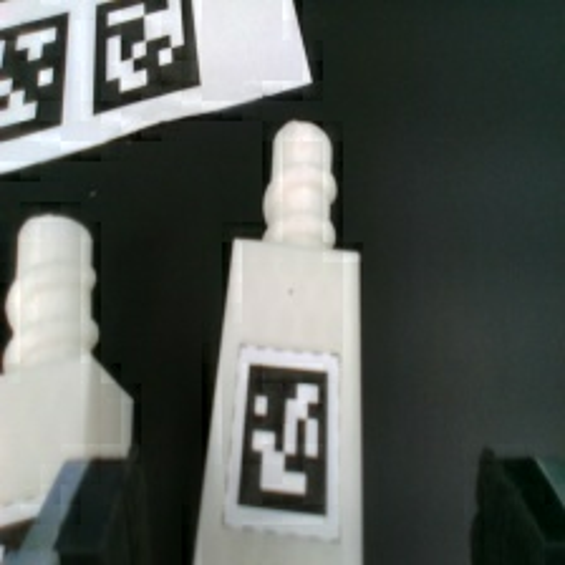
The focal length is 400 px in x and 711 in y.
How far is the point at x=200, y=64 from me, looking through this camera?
Around 19 cm
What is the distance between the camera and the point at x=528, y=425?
Around 13 cm
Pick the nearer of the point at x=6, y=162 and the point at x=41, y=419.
The point at x=41, y=419
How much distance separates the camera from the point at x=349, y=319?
Around 10 cm
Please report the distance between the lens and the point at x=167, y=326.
Around 14 cm
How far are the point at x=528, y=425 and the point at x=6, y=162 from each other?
Around 21 cm
